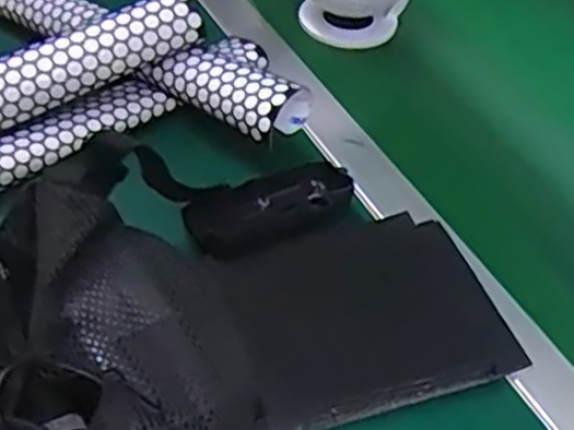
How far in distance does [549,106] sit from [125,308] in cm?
122.3

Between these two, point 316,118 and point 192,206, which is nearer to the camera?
point 192,206

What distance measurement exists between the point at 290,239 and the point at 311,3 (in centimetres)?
28.1

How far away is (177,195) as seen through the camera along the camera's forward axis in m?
0.506

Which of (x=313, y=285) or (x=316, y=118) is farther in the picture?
(x=316, y=118)

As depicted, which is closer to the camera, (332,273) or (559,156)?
(332,273)

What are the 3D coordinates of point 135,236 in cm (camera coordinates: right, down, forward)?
(-8.0, 1.1, 42.2)

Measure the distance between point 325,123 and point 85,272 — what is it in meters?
0.421

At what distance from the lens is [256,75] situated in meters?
0.547

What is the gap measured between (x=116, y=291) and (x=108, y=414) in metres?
0.090

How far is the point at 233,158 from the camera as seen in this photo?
1.765ft

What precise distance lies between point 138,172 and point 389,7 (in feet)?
1.004

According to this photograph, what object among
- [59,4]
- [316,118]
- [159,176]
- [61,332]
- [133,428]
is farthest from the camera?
[316,118]

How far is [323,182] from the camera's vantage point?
546 mm

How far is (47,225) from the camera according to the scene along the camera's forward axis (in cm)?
42.5

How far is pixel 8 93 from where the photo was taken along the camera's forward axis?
0.525m

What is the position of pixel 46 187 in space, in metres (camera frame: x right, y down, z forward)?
(-0.137, -0.016, 0.461)

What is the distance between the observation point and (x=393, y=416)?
1.433 ft

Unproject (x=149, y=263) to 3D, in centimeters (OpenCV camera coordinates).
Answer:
(-7.1, 2.5, 41.4)

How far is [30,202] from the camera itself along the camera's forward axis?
46.9 centimetres

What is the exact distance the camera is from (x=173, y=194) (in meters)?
0.504

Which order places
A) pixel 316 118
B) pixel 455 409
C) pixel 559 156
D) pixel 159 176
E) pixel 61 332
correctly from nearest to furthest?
pixel 61 332, pixel 455 409, pixel 159 176, pixel 316 118, pixel 559 156

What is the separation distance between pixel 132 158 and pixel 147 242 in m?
0.071
